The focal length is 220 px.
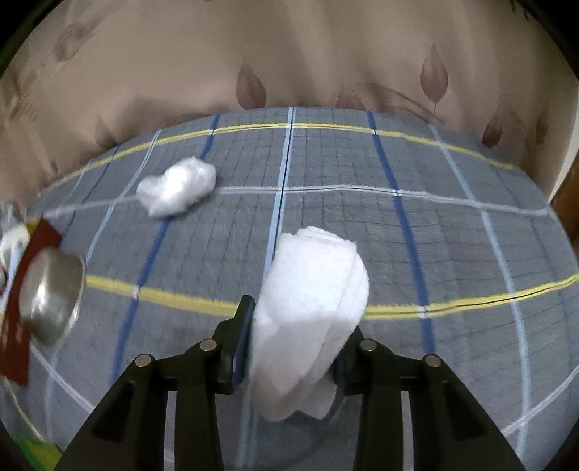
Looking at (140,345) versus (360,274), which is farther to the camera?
(140,345)

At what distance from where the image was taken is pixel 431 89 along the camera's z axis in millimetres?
215

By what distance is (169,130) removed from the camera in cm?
27.4

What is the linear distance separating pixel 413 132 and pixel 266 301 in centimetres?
29.8

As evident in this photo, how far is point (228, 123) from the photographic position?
0.258 m

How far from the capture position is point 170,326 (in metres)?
0.128

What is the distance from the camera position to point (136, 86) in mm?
214

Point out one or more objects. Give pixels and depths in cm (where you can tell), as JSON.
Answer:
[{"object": "white rolled towel", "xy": [315, 301], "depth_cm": 7.8}, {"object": "pot", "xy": [51, 297]}, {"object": "beige leaf-print curtain", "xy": [290, 54], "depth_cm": 20.2}, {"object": "white cotton wad", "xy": [177, 188], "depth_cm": 16.6}]

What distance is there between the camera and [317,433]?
88 mm

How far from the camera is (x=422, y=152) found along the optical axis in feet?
0.719

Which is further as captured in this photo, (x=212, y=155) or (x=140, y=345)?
(x=212, y=155)

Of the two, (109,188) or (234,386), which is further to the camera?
(109,188)

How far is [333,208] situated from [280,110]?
0.583 feet

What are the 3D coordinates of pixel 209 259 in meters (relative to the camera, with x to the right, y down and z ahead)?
(-0.059, 0.010, 0.159)

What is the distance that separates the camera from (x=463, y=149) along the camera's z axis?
0.230 meters

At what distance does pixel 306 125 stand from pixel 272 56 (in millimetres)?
108

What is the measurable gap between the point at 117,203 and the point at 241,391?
252 millimetres

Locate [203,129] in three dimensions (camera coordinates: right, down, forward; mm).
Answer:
(-117, -160, 260)
